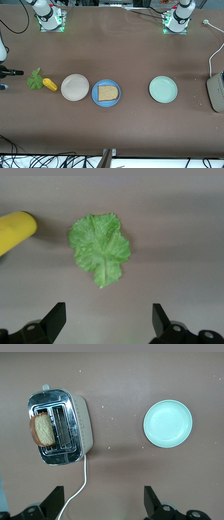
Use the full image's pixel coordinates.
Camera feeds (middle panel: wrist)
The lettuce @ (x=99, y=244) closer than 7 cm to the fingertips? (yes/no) no
